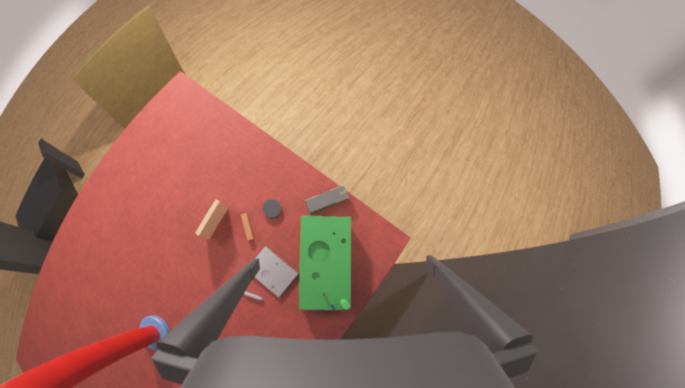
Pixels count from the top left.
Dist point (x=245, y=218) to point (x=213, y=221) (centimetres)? 7.7 centimetres
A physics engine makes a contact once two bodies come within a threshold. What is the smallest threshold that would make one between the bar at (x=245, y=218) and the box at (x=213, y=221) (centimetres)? 4.1 centimetres
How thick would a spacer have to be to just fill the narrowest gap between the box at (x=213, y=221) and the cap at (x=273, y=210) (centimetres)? 8.9 centimetres
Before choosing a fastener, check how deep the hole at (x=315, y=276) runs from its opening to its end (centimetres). 0.5 centimetres
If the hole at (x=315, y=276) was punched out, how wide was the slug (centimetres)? 1.7 centimetres
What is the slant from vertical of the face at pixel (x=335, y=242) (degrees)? 90 degrees
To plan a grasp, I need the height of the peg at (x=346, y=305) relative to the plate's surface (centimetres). 4.8 centimetres
